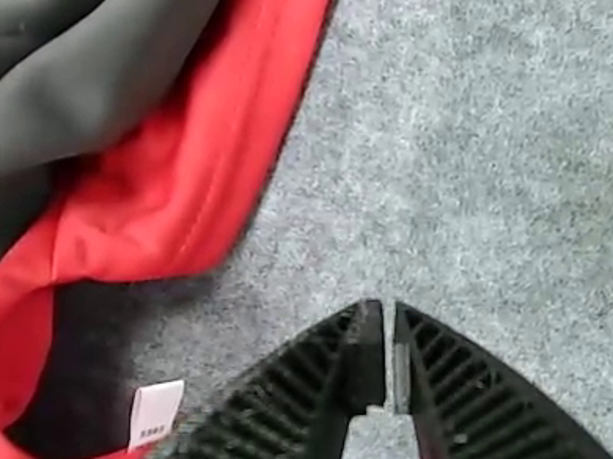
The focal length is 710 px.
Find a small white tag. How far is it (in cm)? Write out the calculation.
Location: (154, 406)
Edge pixels: (132, 414), (175, 416)
Size in pixels = sqrt((175 - 132)^2 + (416 - 414)^2) = 43 px
True size ≈ 1.1 cm
Distance = focal length * true size / size in pixels = 710 * 1.1 / 43 = 18.2 cm
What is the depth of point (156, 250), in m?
0.171
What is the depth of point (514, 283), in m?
0.190
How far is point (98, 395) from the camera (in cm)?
19.5
